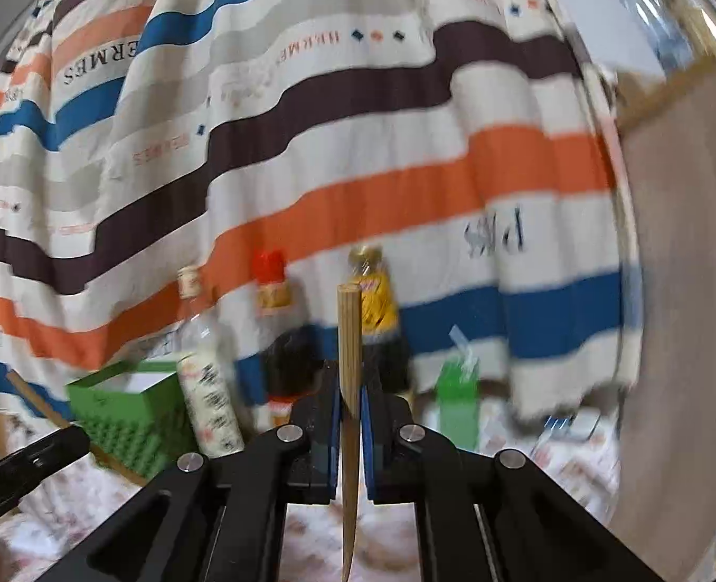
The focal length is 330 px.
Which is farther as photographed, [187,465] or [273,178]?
[273,178]

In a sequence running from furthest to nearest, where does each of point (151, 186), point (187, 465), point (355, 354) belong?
point (151, 186)
point (355, 354)
point (187, 465)

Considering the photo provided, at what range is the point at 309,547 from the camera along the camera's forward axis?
12.17 inches

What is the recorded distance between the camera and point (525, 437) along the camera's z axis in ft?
1.035

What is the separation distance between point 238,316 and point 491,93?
35.1 cm

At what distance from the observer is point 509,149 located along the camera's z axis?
0.771 ft

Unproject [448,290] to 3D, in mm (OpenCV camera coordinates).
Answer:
(99, 0, 344)

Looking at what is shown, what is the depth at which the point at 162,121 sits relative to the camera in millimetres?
339

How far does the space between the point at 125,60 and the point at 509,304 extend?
651 millimetres

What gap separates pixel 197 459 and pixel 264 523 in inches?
1.01

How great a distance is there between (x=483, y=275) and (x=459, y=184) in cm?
10.2

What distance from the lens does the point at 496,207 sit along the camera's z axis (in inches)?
9.88

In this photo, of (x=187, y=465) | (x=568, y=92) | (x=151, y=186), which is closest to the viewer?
(x=187, y=465)

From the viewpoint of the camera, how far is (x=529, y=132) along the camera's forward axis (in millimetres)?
233

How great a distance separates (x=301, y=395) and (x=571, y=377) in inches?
10.63

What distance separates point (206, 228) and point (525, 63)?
44.2 cm

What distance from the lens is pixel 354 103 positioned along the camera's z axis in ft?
0.989

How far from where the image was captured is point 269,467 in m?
0.066

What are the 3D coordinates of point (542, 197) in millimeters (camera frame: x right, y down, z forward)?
(154, -77, 231)

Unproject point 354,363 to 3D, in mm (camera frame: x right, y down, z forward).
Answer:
(-1, 22, 99)

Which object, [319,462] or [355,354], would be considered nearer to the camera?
[319,462]

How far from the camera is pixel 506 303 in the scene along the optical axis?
0.864 ft

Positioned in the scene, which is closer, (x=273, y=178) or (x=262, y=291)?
(x=262, y=291)
